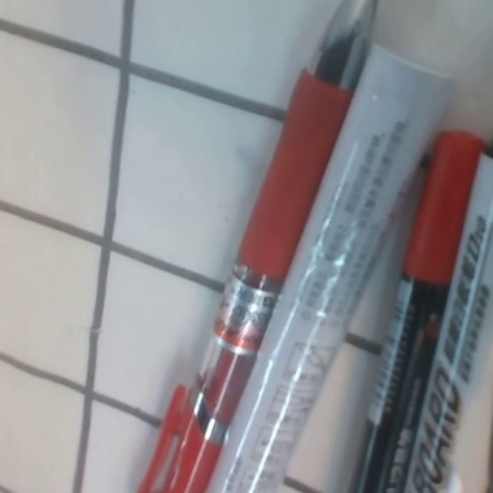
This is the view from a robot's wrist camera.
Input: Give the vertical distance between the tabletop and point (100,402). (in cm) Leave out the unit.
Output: 0.0
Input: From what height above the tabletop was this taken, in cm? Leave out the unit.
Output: 14.2
